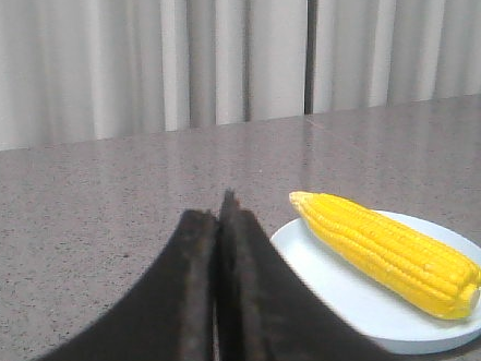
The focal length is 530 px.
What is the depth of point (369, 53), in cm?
92.5
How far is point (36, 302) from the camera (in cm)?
42.3
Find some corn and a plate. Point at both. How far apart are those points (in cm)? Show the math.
Corn: pixel (433, 276), depth ~ 38.0 cm
Plate: pixel (368, 305), depth ~ 40.6 cm
Gap in the image plane ~ 4.9 cm
Depth gap = 40.6 - 38.0 = 2.6 cm
Straight-line distance = sqrt(gap in the image plane**2 + depth gap**2) = sqrt(4.9**2 + 2.6**2) = 5.5 cm
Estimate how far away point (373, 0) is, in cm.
89.8
